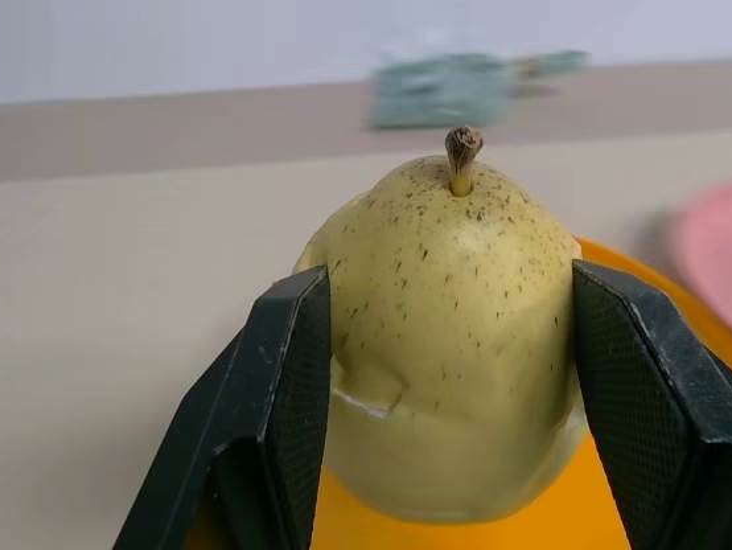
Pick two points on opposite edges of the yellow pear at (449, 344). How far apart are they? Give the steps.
True size ≈ 7.0 cm
Edges: (421, 157), (477, 520)
Size in pixels = √((477 - 421)² + (520 - 157)²) = 367 px
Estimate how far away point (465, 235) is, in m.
0.091
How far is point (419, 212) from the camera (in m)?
0.094
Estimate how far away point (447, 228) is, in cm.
9.1
